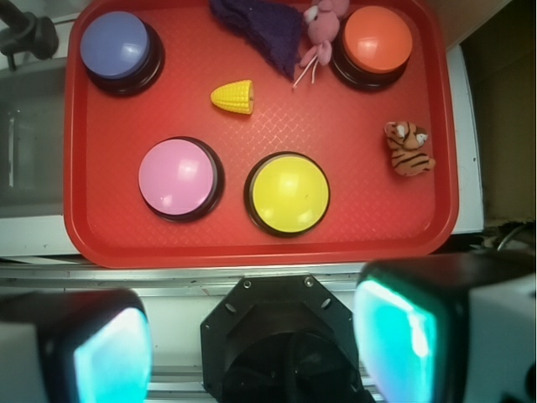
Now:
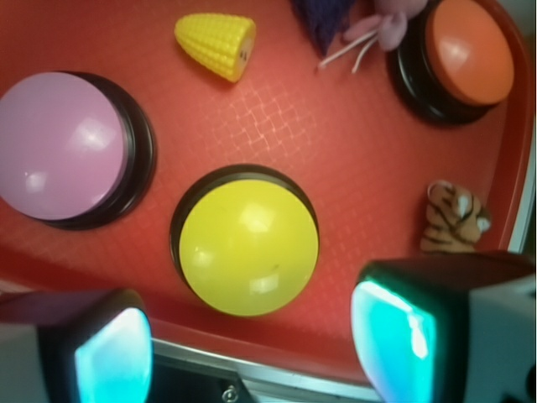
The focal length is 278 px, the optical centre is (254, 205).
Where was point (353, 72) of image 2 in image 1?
[313, 83]
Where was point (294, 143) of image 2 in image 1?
[294, 133]
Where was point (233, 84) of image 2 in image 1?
[250, 115]
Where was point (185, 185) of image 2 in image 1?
[243, 178]
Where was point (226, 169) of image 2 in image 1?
[263, 160]
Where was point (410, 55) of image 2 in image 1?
[341, 62]
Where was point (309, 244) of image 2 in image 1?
[320, 181]
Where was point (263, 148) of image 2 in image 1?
[278, 142]
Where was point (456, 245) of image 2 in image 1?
[407, 154]
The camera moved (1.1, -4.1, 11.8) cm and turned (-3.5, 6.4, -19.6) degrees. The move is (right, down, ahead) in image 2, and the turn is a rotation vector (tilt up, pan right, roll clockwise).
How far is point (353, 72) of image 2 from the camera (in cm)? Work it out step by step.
Same point in image 1: (313, 83)
Lens distortion: small
Without the rotation = (313, 83) rotated by (3.5, -6.4, 19.6) degrees = (323, 88)
Parallax in x = 323 - 353 = -30 px
Pixels from centre = 323 - 254 = 69 px
Depth = (focal length * move right - pixels from centre * move ahead) / parallax = (278 * 1.1 - 69 * 11.8) / (-30) = (305.8 - 814.2) / (-30) = -508.4 / (-30) = 16.9 cm
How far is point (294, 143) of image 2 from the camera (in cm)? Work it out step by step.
Same point in image 1: (294, 133)
Lens distortion: small
Without the rotation = (294, 133) rotated by (3.5, -6.4, 19.6) degrees = (288, 129)
Parallax in y = 129 - 143 = -14 px
Pixels from centre = 129 - 205 = -76 px
Depth = (focal length * move down - pixels from centre * move ahead) / parallax = (278 * (-4.1) - (-76) * 11.8) / (-14) = (-1139.8 - (-896.8)) / (-14) = -243 / (-14) = 17.4 cm
